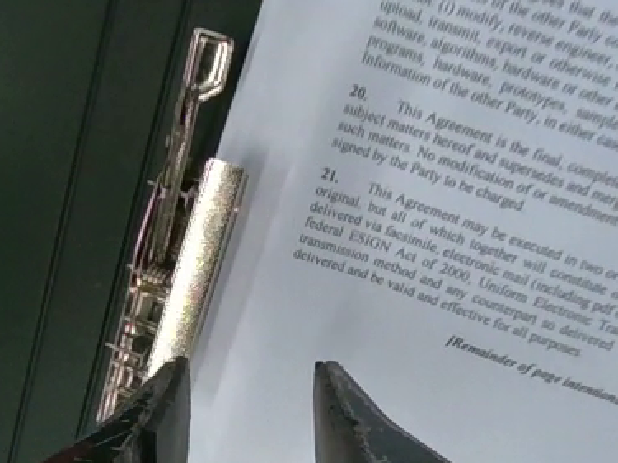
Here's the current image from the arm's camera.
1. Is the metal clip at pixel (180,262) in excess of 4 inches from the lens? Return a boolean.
True
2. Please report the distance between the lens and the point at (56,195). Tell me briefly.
The depth is 7.8 inches.
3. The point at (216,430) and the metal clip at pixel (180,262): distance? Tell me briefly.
roughly 2.1 inches
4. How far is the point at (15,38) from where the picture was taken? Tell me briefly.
Close to 7.6 inches.
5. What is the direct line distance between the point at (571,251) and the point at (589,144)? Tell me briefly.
I get 1.0 inches.
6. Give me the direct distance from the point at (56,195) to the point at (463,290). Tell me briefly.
Estimated: 4.5 inches.
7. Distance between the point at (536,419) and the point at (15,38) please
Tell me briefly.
Close to 6.8 inches.
